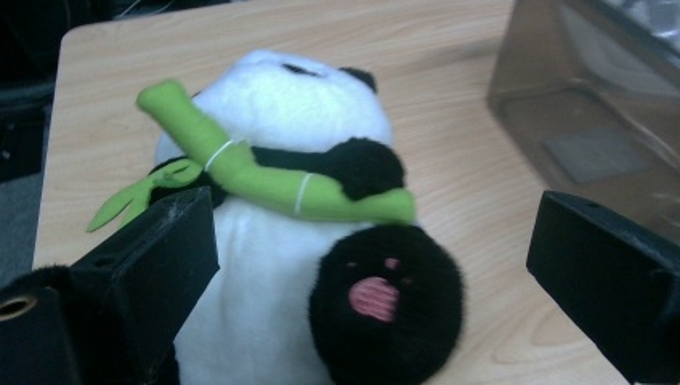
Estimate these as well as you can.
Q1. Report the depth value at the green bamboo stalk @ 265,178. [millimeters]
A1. 141 mm from the camera.

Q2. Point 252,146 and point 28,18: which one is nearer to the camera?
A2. Pretty sure it's point 252,146.

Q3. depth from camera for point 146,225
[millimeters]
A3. Roughly 72 mm from the viewpoint.

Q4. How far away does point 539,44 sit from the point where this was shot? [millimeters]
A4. 246 mm, roughly.

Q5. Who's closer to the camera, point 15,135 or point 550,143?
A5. Going with point 550,143.

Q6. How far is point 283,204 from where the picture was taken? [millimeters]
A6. It's roughly 140 mm from the lens.

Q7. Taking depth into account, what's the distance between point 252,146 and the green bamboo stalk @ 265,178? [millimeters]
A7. About 38 mm, straight-line.

